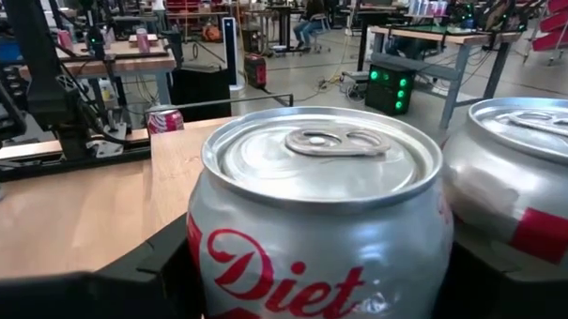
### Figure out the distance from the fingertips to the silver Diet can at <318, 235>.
The silver Diet can at <318, 235> is 54 millimeters away.

